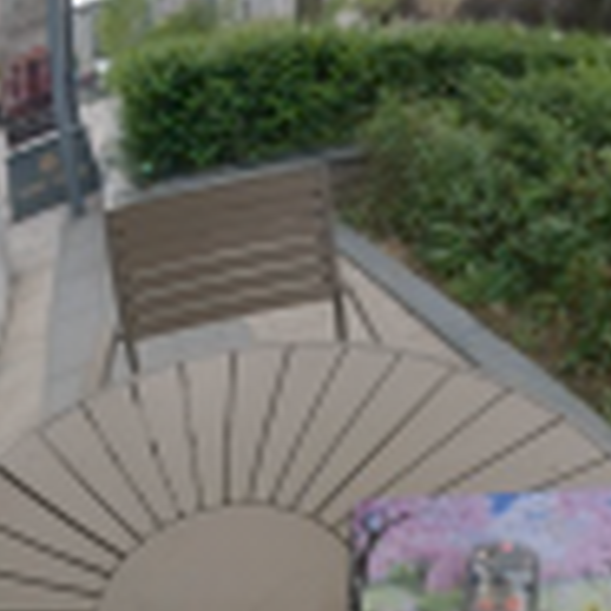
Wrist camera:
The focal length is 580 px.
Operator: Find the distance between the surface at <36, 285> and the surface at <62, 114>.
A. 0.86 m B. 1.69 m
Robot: B
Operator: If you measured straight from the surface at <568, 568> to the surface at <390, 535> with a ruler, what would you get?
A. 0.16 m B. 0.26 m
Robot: A
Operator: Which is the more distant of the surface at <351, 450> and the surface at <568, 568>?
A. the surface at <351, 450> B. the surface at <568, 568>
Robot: A
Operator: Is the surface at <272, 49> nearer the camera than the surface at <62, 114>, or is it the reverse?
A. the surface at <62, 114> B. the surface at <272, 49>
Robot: B
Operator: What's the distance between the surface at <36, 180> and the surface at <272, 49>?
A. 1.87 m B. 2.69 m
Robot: B
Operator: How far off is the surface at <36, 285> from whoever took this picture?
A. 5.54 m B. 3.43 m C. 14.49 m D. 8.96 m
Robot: B
